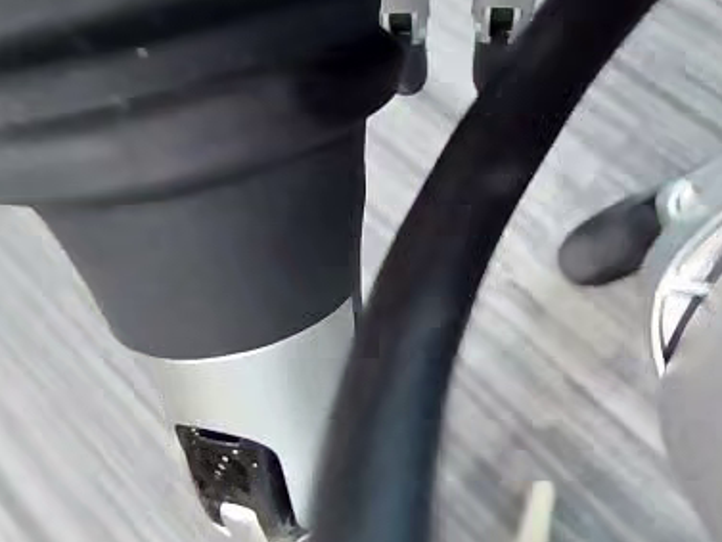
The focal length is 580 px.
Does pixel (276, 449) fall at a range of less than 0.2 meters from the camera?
yep
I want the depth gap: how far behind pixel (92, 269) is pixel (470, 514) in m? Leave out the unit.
0.542
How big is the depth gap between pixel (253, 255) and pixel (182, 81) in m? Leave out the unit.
0.047
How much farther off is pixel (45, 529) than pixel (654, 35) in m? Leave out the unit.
0.319
